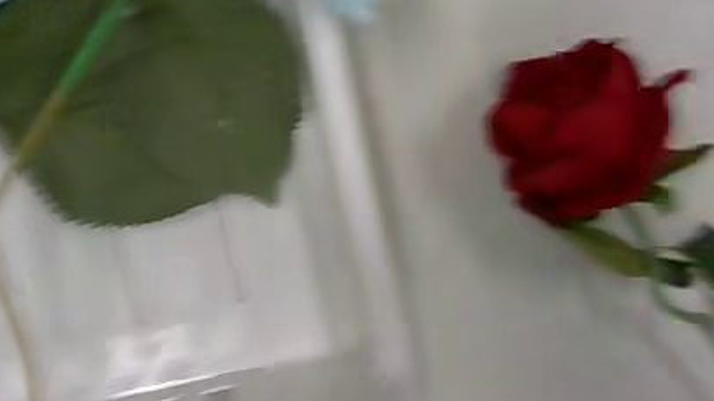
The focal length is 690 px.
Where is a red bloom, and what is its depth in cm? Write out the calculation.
Location: (582, 131)
Endpoints: (546, 218), (613, 45)
Apparent span = sqrt((613 - 546)^2 + (218 - 45)^2) = 186 px
Real span: about 8.0 cm
Distance = focal length * real span / apparent span = 690 * 8.0 / 186 = 29.7 cm
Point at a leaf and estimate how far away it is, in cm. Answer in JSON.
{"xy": [183, 101], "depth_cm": 31.1}
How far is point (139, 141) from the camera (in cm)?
31.3
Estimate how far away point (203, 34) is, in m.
0.306
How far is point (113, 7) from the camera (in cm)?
28.9
